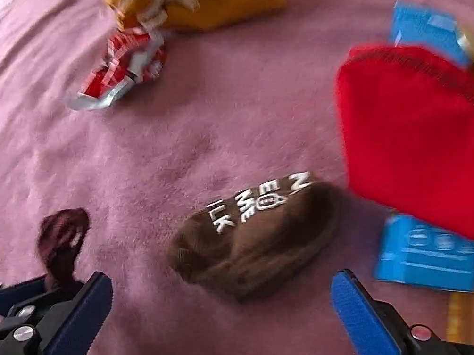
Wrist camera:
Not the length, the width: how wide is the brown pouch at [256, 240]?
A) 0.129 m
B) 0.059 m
B
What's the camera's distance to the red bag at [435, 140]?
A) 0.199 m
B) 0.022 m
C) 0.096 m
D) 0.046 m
C
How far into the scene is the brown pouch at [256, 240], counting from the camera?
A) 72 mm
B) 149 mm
B
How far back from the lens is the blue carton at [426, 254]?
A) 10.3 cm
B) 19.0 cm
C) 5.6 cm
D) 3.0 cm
A
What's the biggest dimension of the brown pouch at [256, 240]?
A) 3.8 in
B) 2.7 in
A
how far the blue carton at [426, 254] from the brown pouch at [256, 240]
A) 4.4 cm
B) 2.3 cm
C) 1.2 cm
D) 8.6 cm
D
